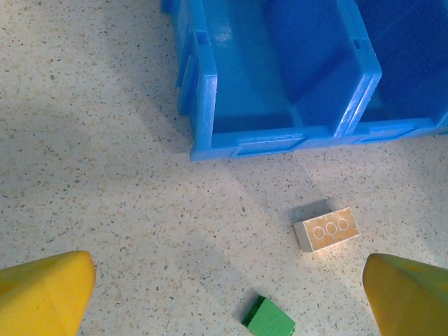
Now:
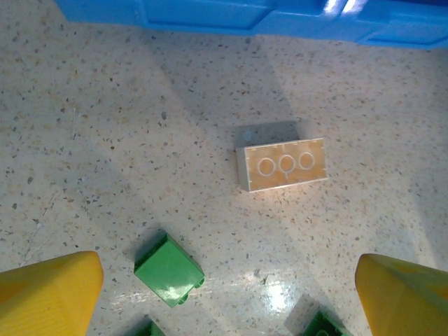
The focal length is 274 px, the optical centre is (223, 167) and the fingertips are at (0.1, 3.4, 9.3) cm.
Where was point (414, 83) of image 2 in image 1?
[393, 160]
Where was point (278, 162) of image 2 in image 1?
[325, 228]
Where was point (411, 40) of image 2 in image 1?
[384, 137]
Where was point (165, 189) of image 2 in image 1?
[252, 260]
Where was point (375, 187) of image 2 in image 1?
[392, 237]
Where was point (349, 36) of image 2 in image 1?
[347, 142]
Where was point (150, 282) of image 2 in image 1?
[259, 334]
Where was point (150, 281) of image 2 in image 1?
[259, 332]
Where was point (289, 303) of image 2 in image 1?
out of view
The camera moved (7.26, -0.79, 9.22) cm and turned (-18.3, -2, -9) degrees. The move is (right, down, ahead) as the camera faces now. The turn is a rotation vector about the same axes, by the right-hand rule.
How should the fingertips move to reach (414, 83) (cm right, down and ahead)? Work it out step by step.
Match in image 1: (393, 160)
Lens distortion: small, but there's too little parallax to triangulate reliably
Depth ~ 24.8 cm
Right of the camera ~ 17.6 cm
Down from the camera ~ -7.7 cm
From the fingertips = (right, down, depth) - fingertips = (17.6, -7.7, 24.8) - (0.1, 3.4, 9.3) = (17.5, -11.1, 15.5) cm
Between the fingers? no
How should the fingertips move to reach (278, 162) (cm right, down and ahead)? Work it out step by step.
Match in image 1: (325, 228)
Lens distortion: small
Corrected for the turn = (325, 228) rotated by (18.3, 2, 9) degrees = (329, 156)
Disparity in x = 329 - 278 = 51 px
Pixels from centre = 329 - 223 = 106 px
Depth = (focal length * move right - pixels from centre * move ahead) / disparity = (274 * 7.26 - 106 * 9.22) / 51 = (1989.24 - 977.32) / 51 = 1011.92 / 51 = 19.8 cm
Right of the camera = (x - centre x) * depth / focal length = (278 - 223) * 19.8 / 274 = 4.0 cm
Down from the camera = (y - centre y) * depth / focal length = (162 - 167) * 19.8 / 274 = -0.4 cm
From the fingertips = (right, down, depth) - fingertips = (4.0, -0.4, 19.8) - (0.1, 3.4, 9.3) = (3.9, -3.8, 10.5) cm
Between the fingers? no
